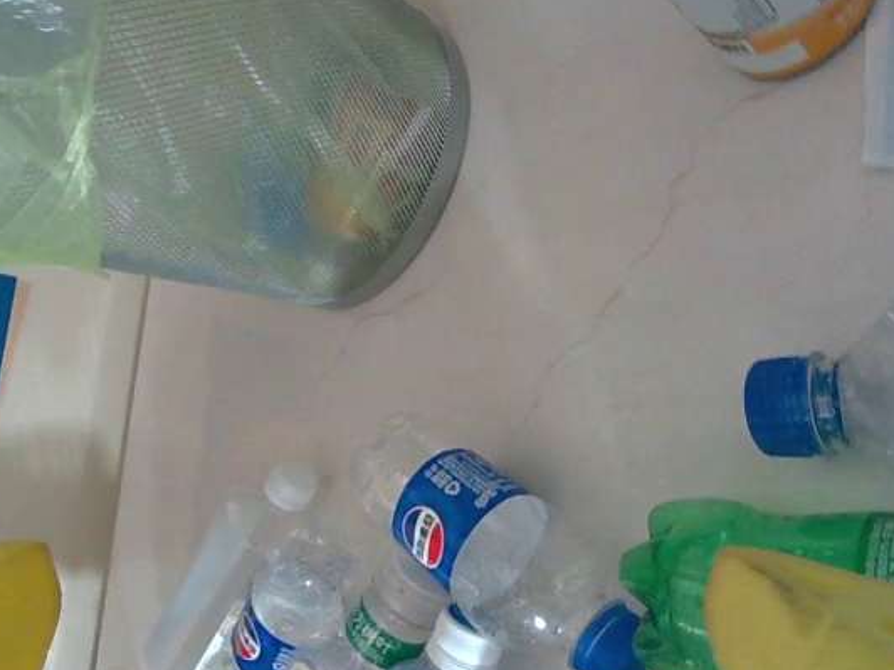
If this image is rotated 90 degrees counterclockwise, would the green bottle at (666, 571) end up below or above the gripper?
above
When the gripper slides sideways to push the green bottle at (666, 571), which side of the gripper trails, left or right, from the camera's view?
left
